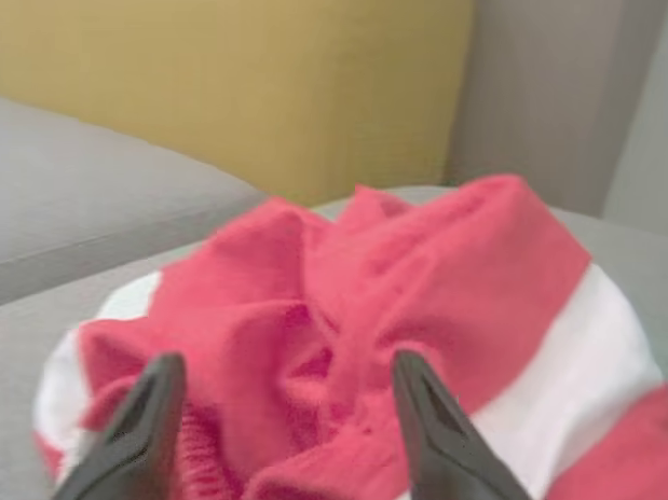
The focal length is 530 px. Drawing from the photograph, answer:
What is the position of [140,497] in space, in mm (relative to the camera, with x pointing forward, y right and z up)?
(71, -28, -36)

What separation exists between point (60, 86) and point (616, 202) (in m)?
1.029

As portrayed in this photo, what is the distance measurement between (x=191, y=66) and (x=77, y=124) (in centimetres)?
22.2

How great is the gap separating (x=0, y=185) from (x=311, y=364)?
1.573ft

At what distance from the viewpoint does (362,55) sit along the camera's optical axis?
64.9 cm

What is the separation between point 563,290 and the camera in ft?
0.526

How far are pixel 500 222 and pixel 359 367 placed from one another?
0.059 meters

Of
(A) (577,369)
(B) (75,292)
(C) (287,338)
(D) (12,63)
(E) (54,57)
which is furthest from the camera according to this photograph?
(D) (12,63)

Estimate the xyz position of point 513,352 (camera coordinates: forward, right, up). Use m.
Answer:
(0.138, 0.046, -0.027)

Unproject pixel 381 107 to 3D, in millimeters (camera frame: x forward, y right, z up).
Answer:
(693, 57, 175)

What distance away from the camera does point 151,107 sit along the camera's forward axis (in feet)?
2.745

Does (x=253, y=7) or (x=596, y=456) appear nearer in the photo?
(x=596, y=456)

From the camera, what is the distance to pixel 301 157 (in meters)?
0.682

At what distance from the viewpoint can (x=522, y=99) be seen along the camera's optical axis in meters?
0.810

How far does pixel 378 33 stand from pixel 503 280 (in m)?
0.566

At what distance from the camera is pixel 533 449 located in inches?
4.76

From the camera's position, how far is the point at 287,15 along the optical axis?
25.40 inches

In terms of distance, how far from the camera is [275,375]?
0.151m

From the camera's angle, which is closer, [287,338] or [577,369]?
[577,369]

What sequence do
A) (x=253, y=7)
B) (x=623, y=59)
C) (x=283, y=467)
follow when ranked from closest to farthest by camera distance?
(x=283, y=467) → (x=253, y=7) → (x=623, y=59)

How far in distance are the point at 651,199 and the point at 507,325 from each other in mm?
907

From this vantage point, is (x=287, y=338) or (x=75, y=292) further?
(x=75, y=292)

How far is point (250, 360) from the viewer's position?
0.487ft
